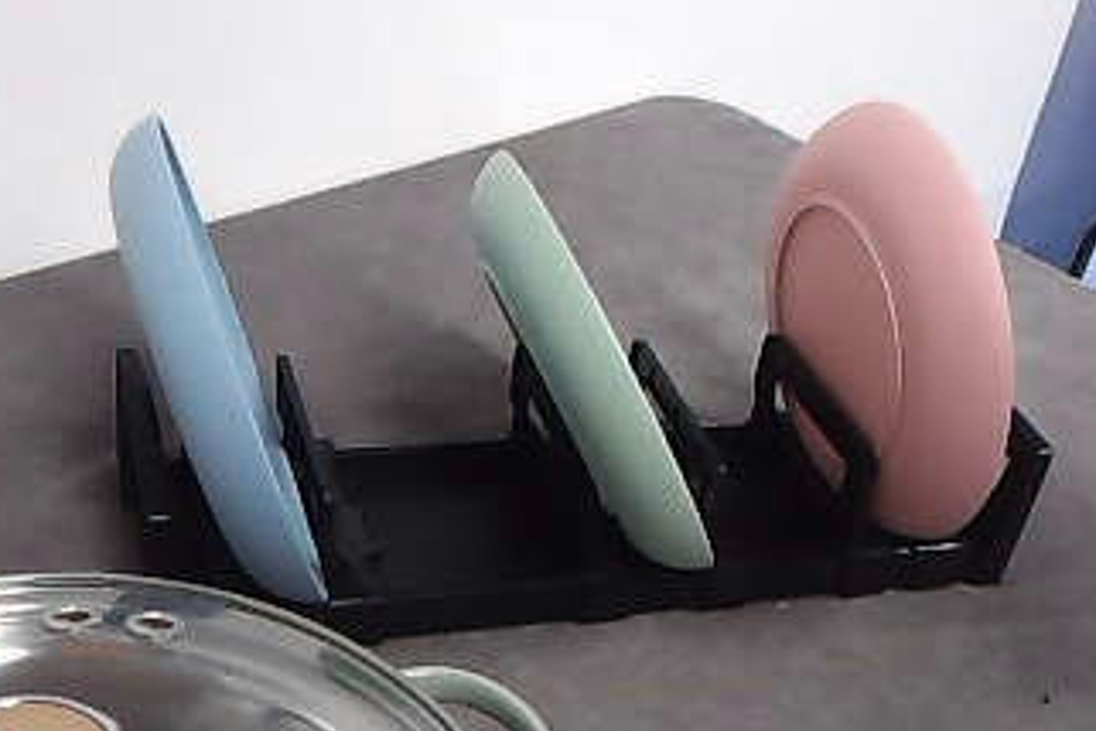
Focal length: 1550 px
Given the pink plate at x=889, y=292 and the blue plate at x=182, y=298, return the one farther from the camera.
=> the pink plate
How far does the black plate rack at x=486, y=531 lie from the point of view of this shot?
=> 0.725 m
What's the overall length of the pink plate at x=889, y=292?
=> 0.174 m
